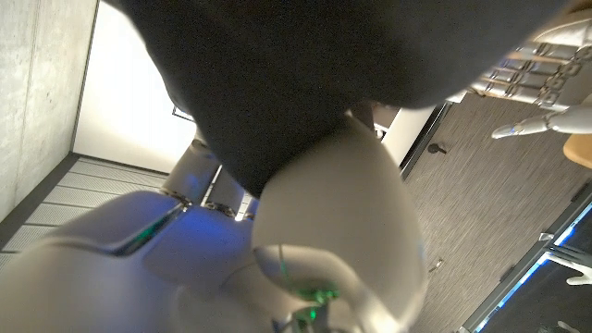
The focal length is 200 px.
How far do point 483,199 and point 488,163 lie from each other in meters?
0.305

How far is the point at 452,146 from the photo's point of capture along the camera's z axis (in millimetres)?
2058

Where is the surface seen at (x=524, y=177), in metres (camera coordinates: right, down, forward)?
(1.808, 0.041, 1.598)

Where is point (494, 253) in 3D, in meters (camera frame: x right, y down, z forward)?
(1.569, 0.590, 1.589)

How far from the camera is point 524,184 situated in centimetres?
158.6

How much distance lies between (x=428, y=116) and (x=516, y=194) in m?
1.073

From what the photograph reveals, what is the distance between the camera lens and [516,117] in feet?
5.722

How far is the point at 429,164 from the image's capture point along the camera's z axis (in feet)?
7.146

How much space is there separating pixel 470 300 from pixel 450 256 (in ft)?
1.009

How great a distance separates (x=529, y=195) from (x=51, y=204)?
11.760 ft

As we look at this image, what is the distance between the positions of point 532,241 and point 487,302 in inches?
19.94

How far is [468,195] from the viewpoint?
1.832 metres

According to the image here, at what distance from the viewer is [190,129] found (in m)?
2.249

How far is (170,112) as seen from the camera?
2.120 metres

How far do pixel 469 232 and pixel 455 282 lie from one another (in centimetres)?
40.5

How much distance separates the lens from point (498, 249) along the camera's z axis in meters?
1.579

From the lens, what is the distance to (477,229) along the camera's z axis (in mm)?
1712

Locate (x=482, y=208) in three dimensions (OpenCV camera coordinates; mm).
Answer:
(1606, 289, 1729)
